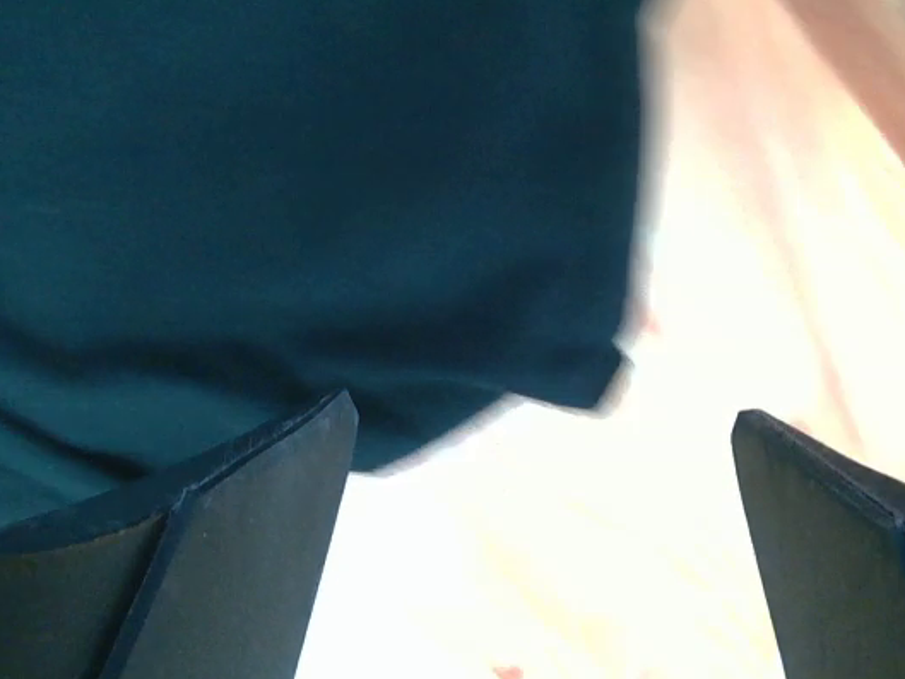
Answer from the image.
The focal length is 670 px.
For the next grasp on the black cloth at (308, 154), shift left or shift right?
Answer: left
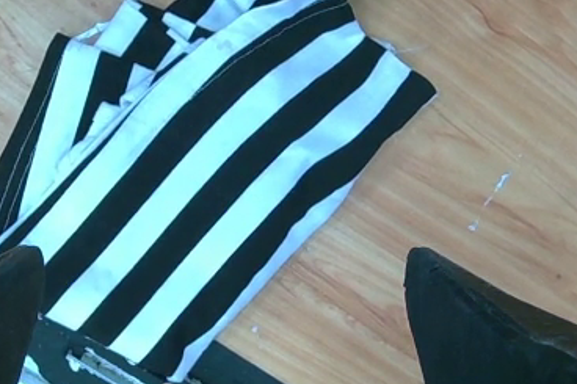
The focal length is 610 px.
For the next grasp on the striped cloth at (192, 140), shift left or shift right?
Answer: left
